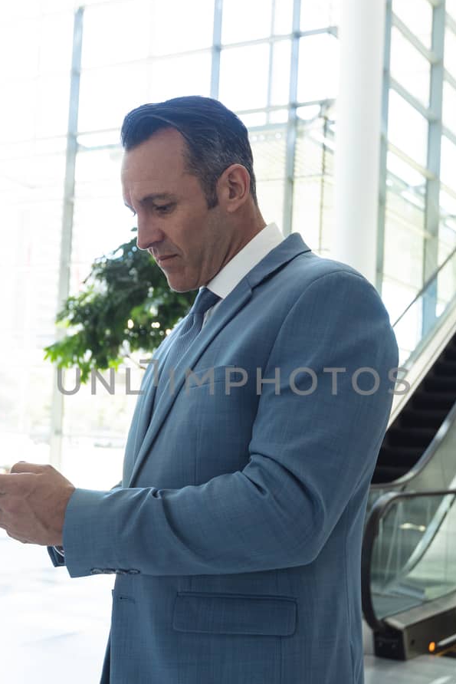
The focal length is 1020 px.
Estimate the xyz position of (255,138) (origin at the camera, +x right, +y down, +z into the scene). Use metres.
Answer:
(0.40, -2.96, 15.03)

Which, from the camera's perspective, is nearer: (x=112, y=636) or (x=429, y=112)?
(x=112, y=636)

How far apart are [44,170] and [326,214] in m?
5.49

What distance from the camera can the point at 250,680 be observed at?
131 cm

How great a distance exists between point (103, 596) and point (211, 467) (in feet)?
23.9

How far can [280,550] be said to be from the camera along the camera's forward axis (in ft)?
4.13

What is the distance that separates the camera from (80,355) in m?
9.15

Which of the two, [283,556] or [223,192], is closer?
[283,556]

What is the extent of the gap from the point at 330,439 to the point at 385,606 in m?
5.96

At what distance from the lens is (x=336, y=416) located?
4.27 ft

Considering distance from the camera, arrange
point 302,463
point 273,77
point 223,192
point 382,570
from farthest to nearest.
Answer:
point 273,77 → point 382,570 → point 223,192 → point 302,463

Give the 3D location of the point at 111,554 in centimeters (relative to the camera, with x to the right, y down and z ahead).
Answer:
(-15, 27, 129)

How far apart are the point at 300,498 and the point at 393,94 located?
14.9 meters

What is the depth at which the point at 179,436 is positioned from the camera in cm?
143

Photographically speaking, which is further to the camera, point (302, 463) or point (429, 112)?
point (429, 112)

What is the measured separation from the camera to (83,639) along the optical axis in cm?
664

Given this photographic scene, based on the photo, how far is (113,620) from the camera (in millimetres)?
1504

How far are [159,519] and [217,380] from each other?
0.23 m

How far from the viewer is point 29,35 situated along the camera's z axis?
18142 mm

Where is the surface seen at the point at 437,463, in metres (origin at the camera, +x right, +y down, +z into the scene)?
(1.72, 1.00, 8.36)

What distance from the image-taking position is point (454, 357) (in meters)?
12.0

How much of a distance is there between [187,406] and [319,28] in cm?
1429

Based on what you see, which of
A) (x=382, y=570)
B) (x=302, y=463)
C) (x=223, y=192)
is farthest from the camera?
(x=382, y=570)
